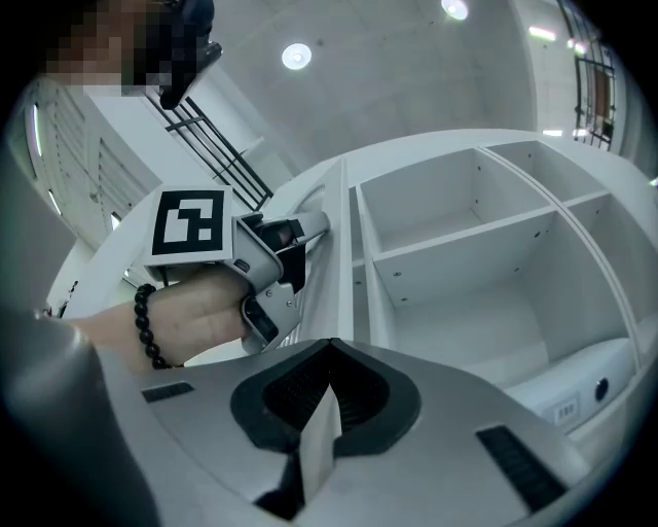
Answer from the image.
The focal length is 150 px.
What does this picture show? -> It shows a person's hand with a marker-tagged gripper beside a white cabinet, seen from a camera above another grey gripper.
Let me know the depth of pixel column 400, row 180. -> 437 mm.
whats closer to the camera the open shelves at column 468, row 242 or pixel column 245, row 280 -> Pixel column 245, row 280.
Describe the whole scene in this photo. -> A wide, fisheye view looks over a grey gripper with a dark opening toward a white cabinet with empty compartments and a rounded white device low on the right. On the left, a hand wearing a black beaded bracelet holds another grey gripper with a black-and-white square marker on it, close to a white panel. Lights shine on the pale ceiling above, and part of the upper left is pixelated.
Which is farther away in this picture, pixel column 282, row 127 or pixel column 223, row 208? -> Pixel column 282, row 127.
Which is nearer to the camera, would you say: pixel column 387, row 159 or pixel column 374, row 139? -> Pixel column 387, row 159.
